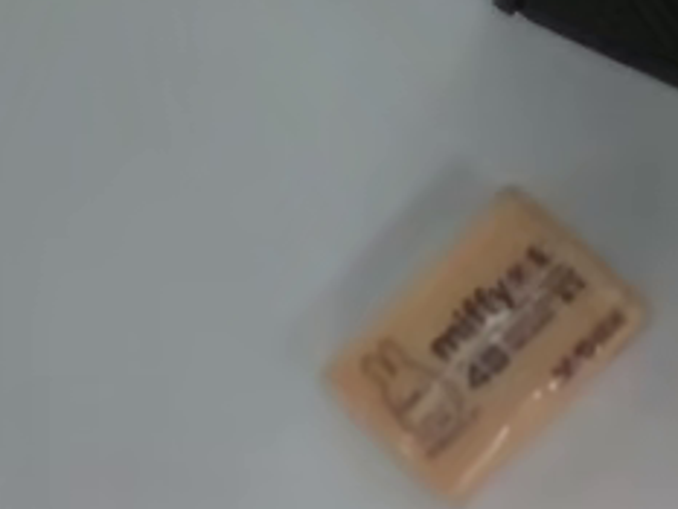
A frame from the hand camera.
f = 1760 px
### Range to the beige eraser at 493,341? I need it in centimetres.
Roughly 20.3 centimetres from the viewpoint.

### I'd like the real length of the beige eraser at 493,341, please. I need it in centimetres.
Looks like 3.2 centimetres.

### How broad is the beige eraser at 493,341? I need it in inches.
Around 0.9 inches across.

